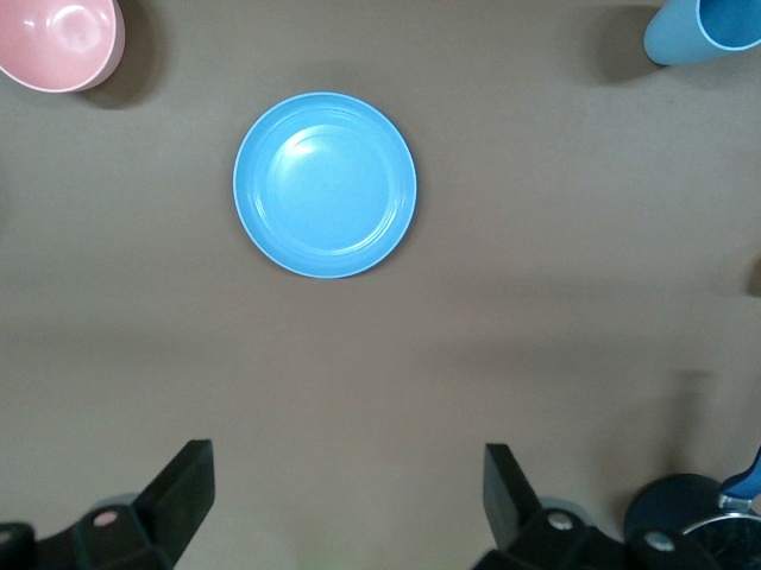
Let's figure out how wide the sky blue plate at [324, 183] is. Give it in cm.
Approx. 20.1 centimetres
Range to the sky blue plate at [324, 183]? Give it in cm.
Approx. 51.7 centimetres
